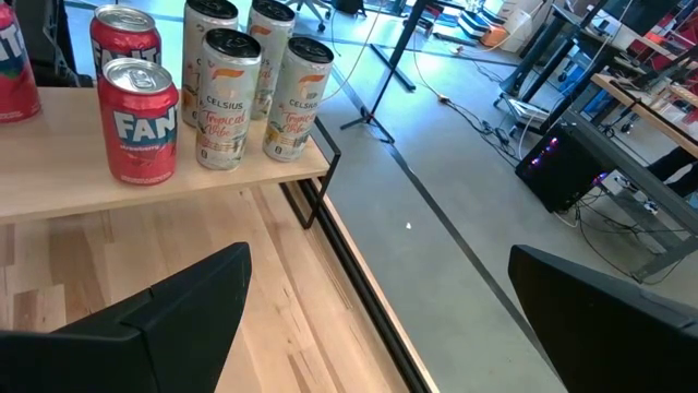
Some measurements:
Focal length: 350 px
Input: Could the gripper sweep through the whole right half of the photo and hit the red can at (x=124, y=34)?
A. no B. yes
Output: A. no
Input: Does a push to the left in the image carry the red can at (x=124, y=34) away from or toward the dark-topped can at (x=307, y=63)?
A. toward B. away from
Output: B. away from
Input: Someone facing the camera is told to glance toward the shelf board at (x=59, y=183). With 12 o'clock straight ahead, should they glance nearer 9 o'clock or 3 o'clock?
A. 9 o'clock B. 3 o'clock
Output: B. 3 o'clock
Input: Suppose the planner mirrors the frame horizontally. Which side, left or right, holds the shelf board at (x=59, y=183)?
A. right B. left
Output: A. right
